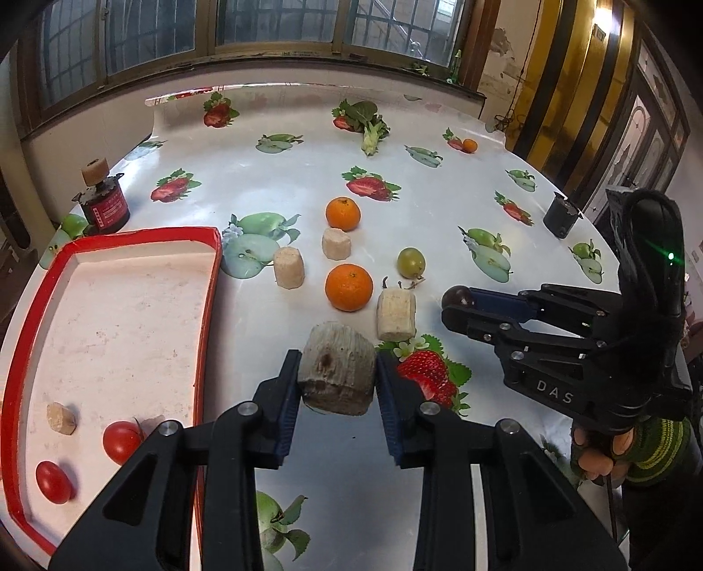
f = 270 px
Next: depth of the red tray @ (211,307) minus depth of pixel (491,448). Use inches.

4.7 inches

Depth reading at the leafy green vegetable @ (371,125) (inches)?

17.3 inches

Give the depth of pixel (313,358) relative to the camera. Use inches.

4.1 inches

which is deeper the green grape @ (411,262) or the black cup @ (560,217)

The black cup

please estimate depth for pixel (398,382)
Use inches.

3.7 inches

